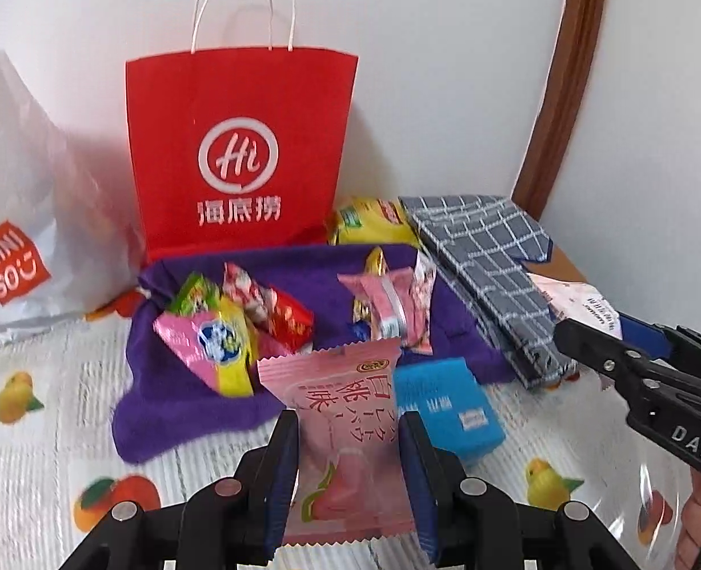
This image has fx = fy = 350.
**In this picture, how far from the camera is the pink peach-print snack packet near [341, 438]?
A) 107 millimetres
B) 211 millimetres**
A

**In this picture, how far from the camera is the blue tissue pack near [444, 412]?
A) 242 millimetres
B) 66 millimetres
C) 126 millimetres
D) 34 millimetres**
A

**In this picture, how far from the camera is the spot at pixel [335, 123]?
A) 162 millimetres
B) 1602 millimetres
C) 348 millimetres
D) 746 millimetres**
C

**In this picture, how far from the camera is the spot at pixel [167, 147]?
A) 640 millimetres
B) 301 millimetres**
B

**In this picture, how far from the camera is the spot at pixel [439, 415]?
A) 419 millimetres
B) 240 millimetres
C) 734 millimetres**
B

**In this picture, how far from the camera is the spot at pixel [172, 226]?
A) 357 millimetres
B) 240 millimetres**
A

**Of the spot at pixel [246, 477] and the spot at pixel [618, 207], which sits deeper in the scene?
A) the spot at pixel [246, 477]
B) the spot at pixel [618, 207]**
B

